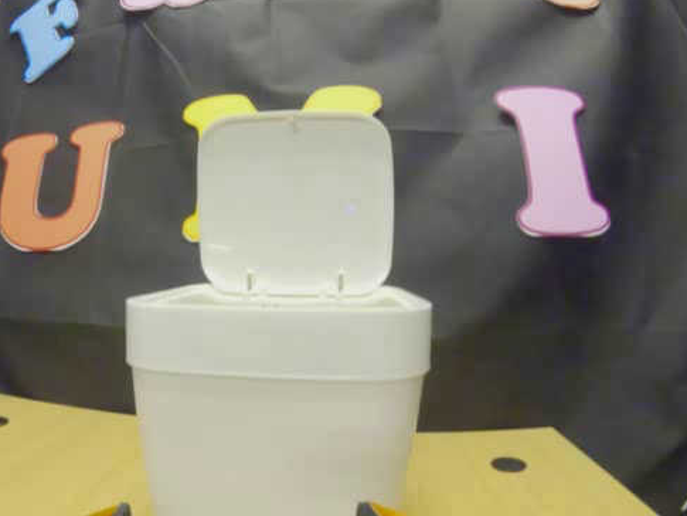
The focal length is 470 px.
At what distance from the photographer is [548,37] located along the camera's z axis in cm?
70.9

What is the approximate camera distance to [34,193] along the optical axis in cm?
76.7

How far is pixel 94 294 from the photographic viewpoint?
736mm

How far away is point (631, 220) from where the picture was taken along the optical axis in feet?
2.19

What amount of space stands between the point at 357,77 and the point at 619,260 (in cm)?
56.9

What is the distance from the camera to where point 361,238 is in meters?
0.43

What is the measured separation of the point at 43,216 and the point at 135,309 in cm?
69.7

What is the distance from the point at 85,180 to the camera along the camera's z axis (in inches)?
30.13

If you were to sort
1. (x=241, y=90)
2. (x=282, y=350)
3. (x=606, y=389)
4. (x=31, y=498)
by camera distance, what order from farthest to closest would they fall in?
(x=241, y=90), (x=606, y=389), (x=31, y=498), (x=282, y=350)

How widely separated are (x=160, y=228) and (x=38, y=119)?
45.2cm

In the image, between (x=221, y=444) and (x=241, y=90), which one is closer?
(x=221, y=444)

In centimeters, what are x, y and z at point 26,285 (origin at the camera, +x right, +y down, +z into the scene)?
(-62.5, 4.5, 74.2)

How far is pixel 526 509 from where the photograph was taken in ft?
1.46

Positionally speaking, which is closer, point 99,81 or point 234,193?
point 234,193

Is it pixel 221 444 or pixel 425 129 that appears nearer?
pixel 221 444

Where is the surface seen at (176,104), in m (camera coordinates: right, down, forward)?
(-0.301, -0.343, 0.781)

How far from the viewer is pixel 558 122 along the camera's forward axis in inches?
26.98

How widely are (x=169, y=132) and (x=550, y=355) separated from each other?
80.5 cm

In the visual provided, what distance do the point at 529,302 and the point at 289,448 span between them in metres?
0.55

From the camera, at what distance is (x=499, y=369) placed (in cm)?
70.4

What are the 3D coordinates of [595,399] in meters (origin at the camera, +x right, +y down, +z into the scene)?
(0.462, 0.257, 0.681)

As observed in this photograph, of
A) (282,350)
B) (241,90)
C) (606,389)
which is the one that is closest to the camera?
(282,350)

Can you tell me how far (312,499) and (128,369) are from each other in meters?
0.60
